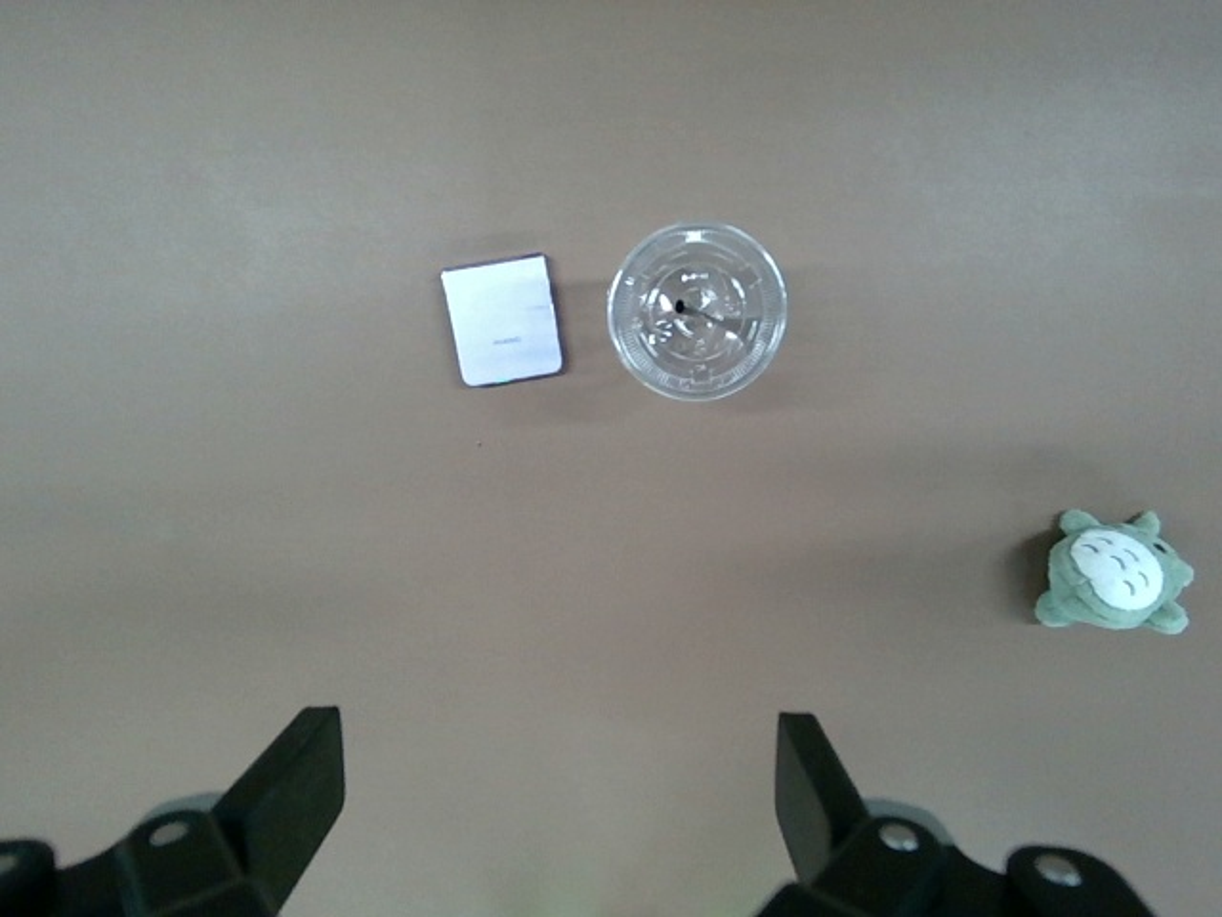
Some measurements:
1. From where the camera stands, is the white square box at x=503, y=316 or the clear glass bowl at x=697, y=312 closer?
the clear glass bowl
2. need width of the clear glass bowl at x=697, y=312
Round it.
~10 centimeters
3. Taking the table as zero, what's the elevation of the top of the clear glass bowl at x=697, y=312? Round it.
~14 centimeters
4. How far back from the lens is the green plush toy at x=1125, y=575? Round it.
~52 centimeters
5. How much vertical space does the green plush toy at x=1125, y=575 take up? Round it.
~7 centimeters
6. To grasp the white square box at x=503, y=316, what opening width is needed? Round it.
~7 centimeters
